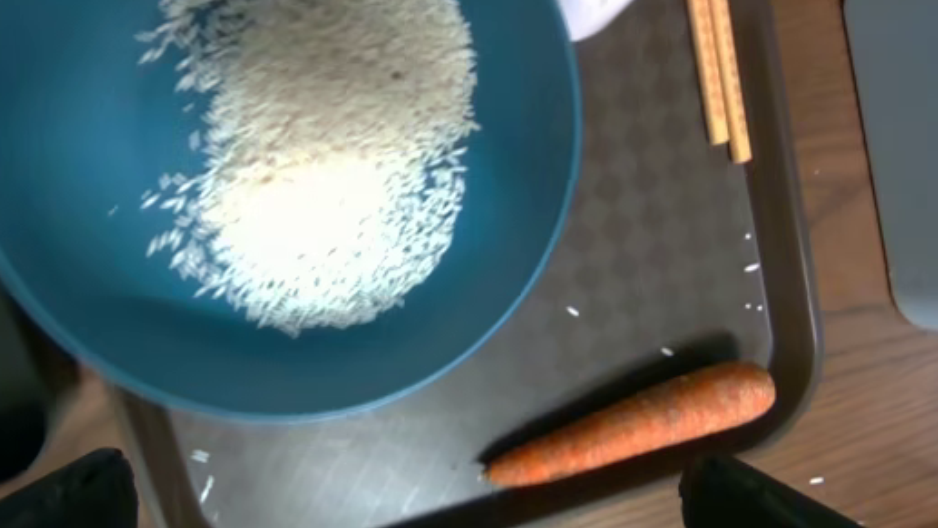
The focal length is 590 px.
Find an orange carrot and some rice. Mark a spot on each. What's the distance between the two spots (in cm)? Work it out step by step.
Orange carrot: at (713, 400), depth ≈ 25.0 cm
Rice: at (318, 31), depth ≈ 23.3 cm
Difference across the image ≈ 22.4 cm
Depth difference = 25.0 − 23.3 = 1.7 cm
Distance = √(difference across the image² + depth difference²) = √(22.4² + 1.7²) = 22.5 cm
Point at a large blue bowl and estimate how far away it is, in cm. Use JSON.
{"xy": [68, 122], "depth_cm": 21.0}
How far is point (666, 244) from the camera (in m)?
0.265
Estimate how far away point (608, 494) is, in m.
0.263
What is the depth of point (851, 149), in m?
0.276
